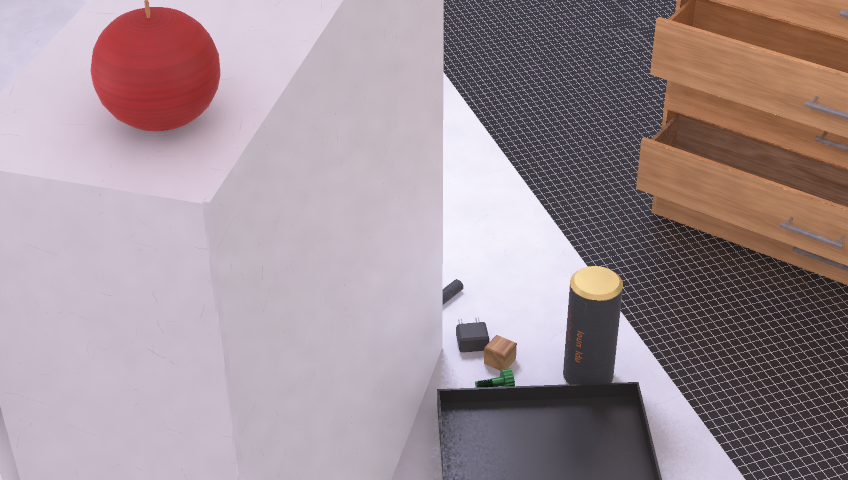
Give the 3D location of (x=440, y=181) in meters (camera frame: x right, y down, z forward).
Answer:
(0.016, -0.058, 1.364)

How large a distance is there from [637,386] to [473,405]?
17.0cm

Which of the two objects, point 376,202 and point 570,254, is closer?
point 376,202

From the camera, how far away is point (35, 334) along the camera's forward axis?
2.863ft

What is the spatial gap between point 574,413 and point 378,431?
25.0 centimetres

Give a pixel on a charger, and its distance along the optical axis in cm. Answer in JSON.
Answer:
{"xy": [472, 336], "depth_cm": 149.4}

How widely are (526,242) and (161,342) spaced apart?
2.826ft

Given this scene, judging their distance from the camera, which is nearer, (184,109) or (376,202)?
(184,109)

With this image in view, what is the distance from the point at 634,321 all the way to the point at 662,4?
55.77 inches

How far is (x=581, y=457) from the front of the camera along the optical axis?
1379 millimetres

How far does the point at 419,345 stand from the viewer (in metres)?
1.391

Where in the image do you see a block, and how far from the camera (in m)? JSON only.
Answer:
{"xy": [500, 353], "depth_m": 1.467}

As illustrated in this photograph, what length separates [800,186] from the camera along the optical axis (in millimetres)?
3011

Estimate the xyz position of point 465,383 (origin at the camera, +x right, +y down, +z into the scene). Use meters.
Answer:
(0.044, 0.152, 1.467)

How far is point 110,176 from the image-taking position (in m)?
0.790

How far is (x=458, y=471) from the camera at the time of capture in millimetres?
1365

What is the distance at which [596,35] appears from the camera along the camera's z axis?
389.8 centimetres

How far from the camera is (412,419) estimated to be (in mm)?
1415

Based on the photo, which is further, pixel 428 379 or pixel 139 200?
pixel 428 379
